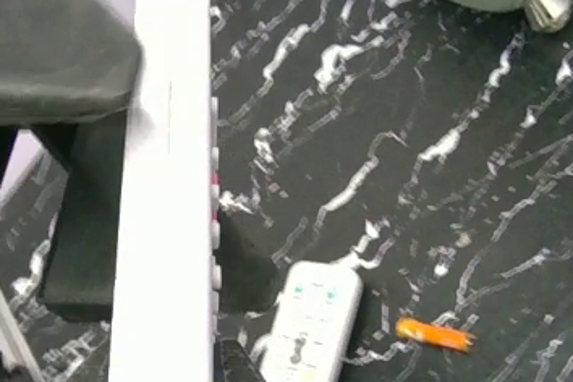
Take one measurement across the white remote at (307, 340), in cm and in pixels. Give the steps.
Physical size: about 4.9 cm
Endpoints: (273, 331), (345, 351)
Size in the image = sqrt((345 - 273)^2 + (351 - 331)^2) = 75 px
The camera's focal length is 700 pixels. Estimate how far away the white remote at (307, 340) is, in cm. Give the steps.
Distance = focal length * physical size / size in the image = 700 * 4.9 / 75 = 45.7 cm
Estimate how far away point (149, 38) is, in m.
0.147
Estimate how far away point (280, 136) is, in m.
0.540
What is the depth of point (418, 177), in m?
0.455
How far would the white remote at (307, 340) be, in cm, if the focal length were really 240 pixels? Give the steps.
Distance = focal length * physical size / size in the image = 240 * 4.9 / 75 = 15.7 cm
